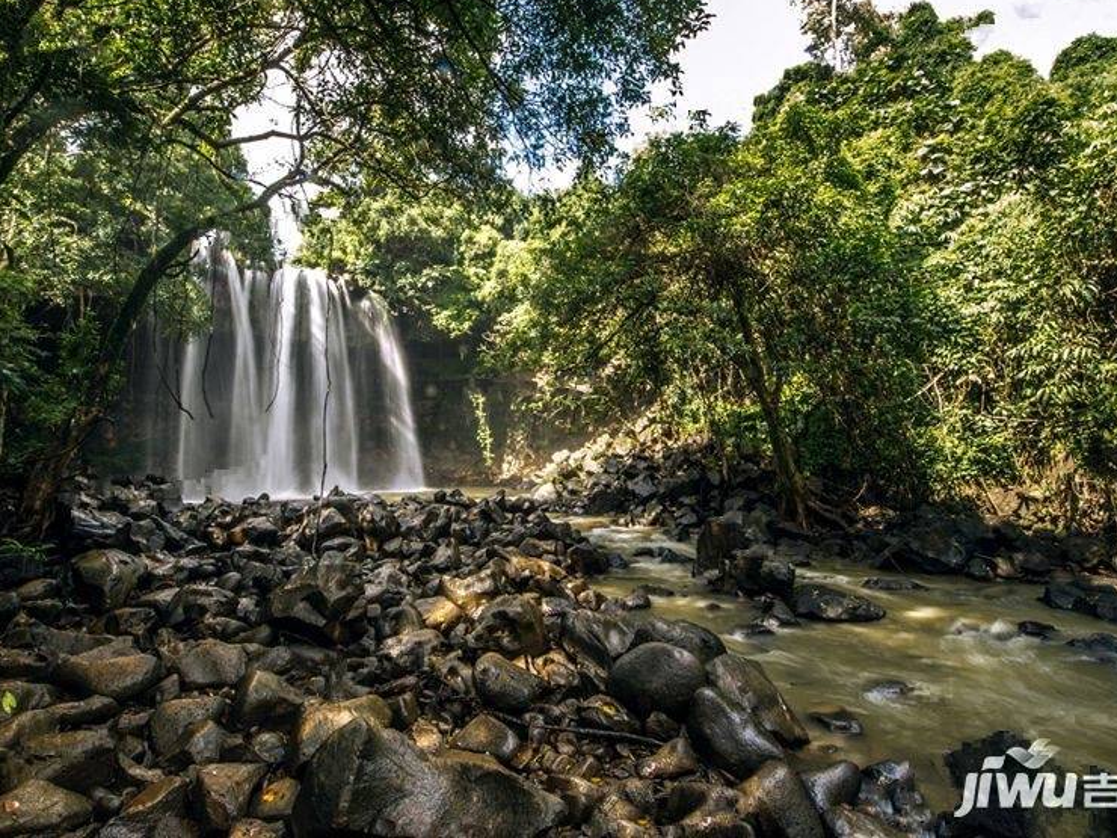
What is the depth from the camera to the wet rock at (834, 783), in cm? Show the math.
Opposite edges: (806, 789), (860, 771)
Real span across the line of sight: about 28.9 cm
Span in pixels = sqrt((860 - 806)^2 + (789 - 771)^2) = 57 px
Focal length: about 570 px
Distance = focal length * real span / span in pixels = 570 * 28.9 / 57 = 289.0 cm
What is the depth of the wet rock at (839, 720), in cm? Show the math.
Opposite edges: (809, 717), (862, 723)
Real span across the line of sight: about 35.7 cm
Span in pixels = sqrt((862 - 809)^2 + (723 - 717)^2) = 53 px
Distance = focal length * real span / span in pixels = 570 * 35.7 / 53 = 383.9 cm
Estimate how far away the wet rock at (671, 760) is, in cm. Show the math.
Opposite edges: (640, 776), (693, 749)
Real span across the line of sight: about 32.1 cm
Span in pixels = sqrt((693 - 640)^2 + (776 - 749)^2) = 59 px
Distance = focal length * real span / span in pixels = 570 * 32.1 / 59 = 310.1 cm
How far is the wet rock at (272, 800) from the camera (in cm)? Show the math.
Opposite edges: (253, 798), (296, 798)
Real span across the line of sight: about 19.6 cm
Span in pixels = 296 - 253 = 43 px
Distance = focal length * real span / span in pixels = 570 * 19.6 / 43 = 259.8 cm
